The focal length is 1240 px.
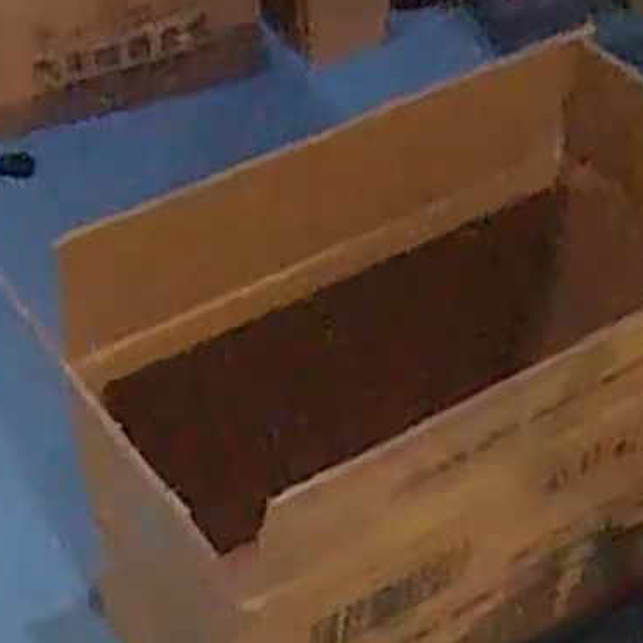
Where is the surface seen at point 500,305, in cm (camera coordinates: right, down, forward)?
(21.0, -1.8, 149.2)

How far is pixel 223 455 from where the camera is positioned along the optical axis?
1.514 meters

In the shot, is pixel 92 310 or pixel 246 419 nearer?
pixel 92 310

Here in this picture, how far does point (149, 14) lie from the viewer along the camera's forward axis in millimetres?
2256

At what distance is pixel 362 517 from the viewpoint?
1030mm

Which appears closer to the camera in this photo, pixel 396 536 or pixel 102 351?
pixel 396 536

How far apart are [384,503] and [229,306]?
401mm

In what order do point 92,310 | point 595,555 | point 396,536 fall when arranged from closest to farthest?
point 396,536
point 92,310
point 595,555

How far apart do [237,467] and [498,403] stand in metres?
0.584

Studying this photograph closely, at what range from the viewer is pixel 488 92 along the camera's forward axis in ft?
4.468

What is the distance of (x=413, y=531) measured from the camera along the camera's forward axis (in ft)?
3.564

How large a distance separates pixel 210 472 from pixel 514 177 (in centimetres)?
50.6

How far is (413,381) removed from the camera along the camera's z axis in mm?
1531

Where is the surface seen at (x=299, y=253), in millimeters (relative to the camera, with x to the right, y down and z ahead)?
(-25, -76, 1399)

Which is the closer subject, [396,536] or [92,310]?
[396,536]

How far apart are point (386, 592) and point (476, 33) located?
6.369 ft

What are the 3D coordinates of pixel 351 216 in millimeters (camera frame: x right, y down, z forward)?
(33, -116, 1402)

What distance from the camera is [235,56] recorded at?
2.491 m

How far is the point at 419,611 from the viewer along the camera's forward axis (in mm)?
1203

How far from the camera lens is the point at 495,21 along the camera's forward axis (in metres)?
2.822

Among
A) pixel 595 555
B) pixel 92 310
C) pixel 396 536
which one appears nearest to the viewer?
pixel 396 536

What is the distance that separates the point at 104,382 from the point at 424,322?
39.9 cm

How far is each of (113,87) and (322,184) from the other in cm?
129.0
